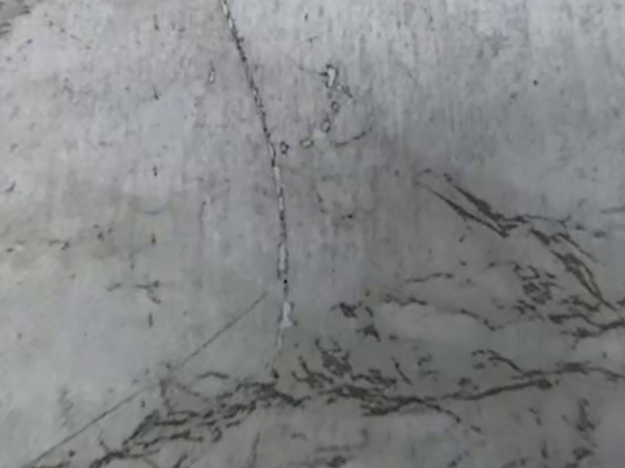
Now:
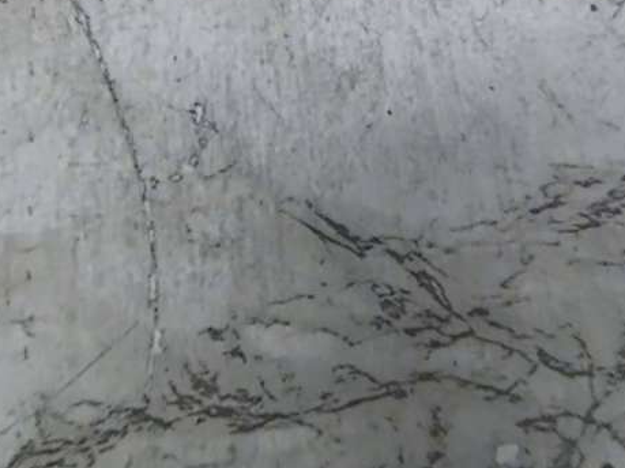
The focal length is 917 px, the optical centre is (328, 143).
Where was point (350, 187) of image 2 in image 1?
[492, 160]
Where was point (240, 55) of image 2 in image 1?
[375, 15]
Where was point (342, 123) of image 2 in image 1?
[484, 92]
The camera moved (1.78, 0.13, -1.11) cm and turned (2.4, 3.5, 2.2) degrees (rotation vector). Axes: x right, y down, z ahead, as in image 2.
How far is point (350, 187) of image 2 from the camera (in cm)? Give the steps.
Match in image 1: (492, 160)
Lens distortion: small
With the camera's turn undone = (492, 160) rotated by (-2.4, -3.5, -2.2) degrees = (436, 193)
Shift in x = 436 - 350 = 86 px
Pixels from centre = 436 - 328 = 108 px
Depth = (focal length * move right - pixels from centre * move ahead) / shift = (917 * 1.78 - 108 * (-1.11)) / 86 = (1632.26 - (-119.88)) / 86 = 1752.14 / 86 = 20.4 cm
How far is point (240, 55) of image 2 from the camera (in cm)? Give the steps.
Match in image 1: (375, 15)
Lens distortion: small, but non-square pixels can throw off triangulation
Estimated depth ~ 21.4 cm
